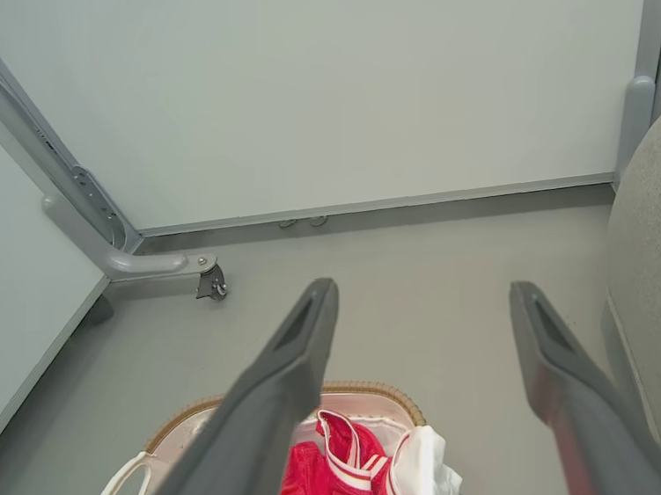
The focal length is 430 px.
[request] How far away from the viewer does pixel 495,11 sit? Give it in cm.
[reply] 54.9 centimeters
[request] How far away from the viewer does pixel 589,31 sit? Give it in cm.
[reply] 53.5 centimeters
[request] How far away from the viewer does pixel 370,339 sit? Give it in cm.
[reply] 66.3 centimeters
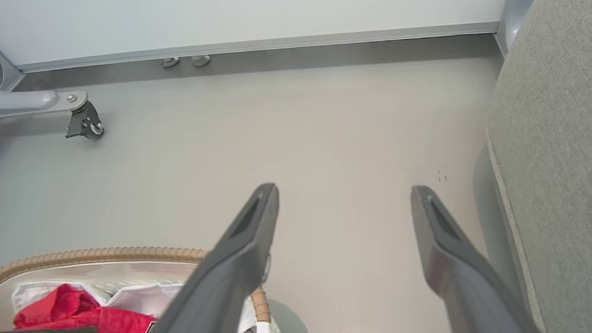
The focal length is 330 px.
[request] How far away from the viewer does pixel 580,210 sit? Give it in cm.
[reply] 17.6 centimeters
[request] How far away from the viewer does pixel 67,275 sit? Give it in cm.
[reply] 33.2 centimeters
[request] How far away from the viewer does pixel 164,284 sit? Give it in cm.
[reply] 33.2 centimeters
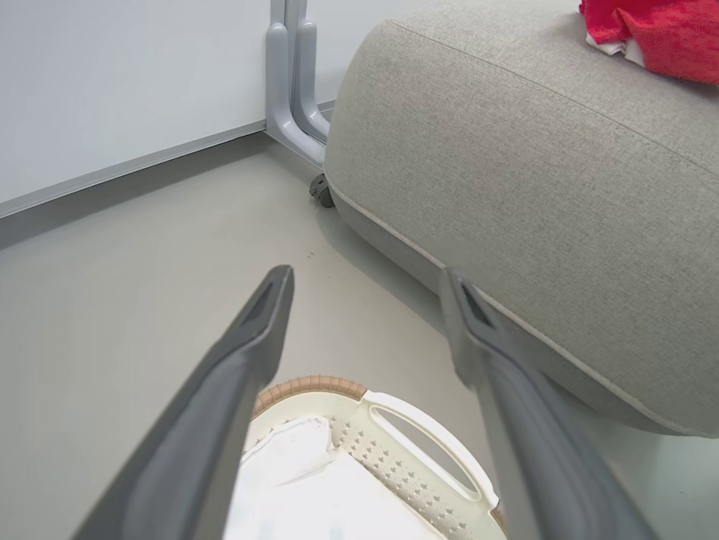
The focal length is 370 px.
[request] How far away from the viewer does pixel 645,35 sit? Give it in cm.
[reply] 30.2 centimeters
[request] How far away from the viewer does pixel 130,250 sit? Give it in cm.
[reply] 50.8 centimeters
[request] How far away from the viewer does pixel 43,382 sit? Give it in cm.
[reply] 37.7 centimeters
